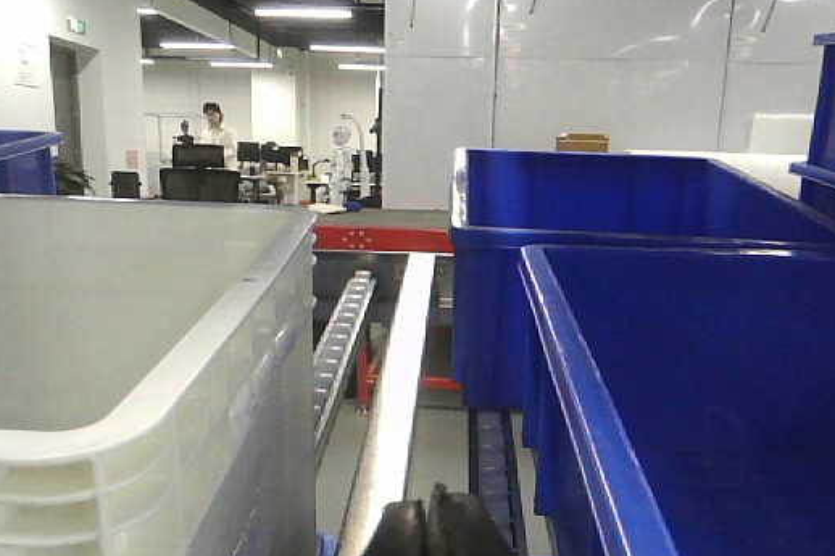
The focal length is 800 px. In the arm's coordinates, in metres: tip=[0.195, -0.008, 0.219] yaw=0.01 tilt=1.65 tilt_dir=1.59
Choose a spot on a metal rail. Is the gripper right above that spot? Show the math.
Metal rail: at (382, 471)
Where the gripper would land: (430, 538)
Error right in the picture ≈ -0.014 m
Error up in the picture ≈ 0.401 m
Picture right, in the arm's axes = (cos(yaw), sin(yaw)) = (cos(0.01), sin(0.01)) = (1.000, 0.010)
Picture up, in the arm's axes = (-sin(yaw), cos(yaw)) = (-0.010, 1.000)
Move = error right × picture right + error up × picture up = -0.014 × (1.000, 0.010) + 0.401 × (-0.010, 1.000) = (-0.018, 0.401) m
Target = tip + move = (0.195, -0.008) + (-0.018, 0.401) = (0.177, 0.393) m
Distance to move = √((-0.018)² + 0.401²) = 0.401 m
Lined up (within 0.02 m)? 0.401 ≥ 0.02, so no
